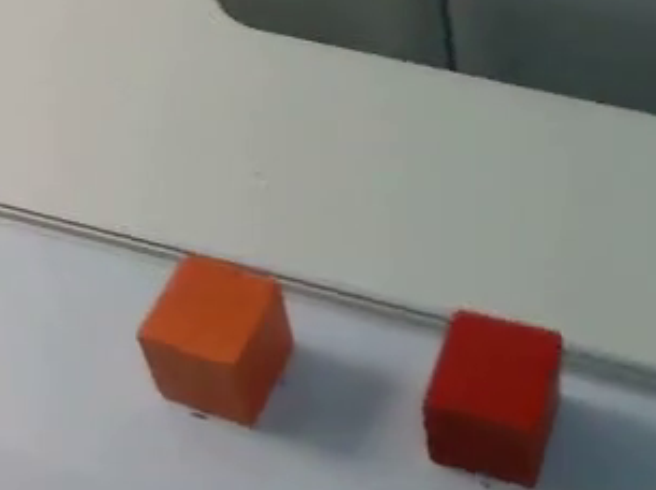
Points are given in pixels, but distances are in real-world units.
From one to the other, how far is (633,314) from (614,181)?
0.273 feet

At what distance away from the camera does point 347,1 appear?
2.680 feet

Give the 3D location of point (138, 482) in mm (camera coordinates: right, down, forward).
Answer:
(-84, 106, 591)

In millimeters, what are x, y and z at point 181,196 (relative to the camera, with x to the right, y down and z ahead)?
(-77, -26, 697)

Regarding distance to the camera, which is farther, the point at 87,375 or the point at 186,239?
the point at 186,239

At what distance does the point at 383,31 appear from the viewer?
822mm

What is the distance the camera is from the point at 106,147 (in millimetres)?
726

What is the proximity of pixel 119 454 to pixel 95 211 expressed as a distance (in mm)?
152

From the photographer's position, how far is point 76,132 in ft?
2.42

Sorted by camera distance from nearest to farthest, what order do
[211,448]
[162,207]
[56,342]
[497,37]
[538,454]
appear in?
[538,454]
[211,448]
[56,342]
[162,207]
[497,37]

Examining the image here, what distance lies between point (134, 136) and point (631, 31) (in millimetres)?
284

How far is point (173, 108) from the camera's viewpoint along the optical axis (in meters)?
0.74

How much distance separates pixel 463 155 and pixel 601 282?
0.11 m

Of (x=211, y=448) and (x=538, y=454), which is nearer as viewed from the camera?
(x=538, y=454)

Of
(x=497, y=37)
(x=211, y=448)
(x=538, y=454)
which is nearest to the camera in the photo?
(x=538, y=454)

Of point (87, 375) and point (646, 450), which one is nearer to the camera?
point (646, 450)

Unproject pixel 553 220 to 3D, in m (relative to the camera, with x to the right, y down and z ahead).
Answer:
(0.114, -0.013, 0.655)

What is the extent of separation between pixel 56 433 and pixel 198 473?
2.87 inches

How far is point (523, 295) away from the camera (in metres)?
0.63

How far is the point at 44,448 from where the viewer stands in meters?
0.61

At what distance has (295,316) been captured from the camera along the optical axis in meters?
0.63

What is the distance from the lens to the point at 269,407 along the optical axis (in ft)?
1.99

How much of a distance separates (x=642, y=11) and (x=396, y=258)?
0.21m
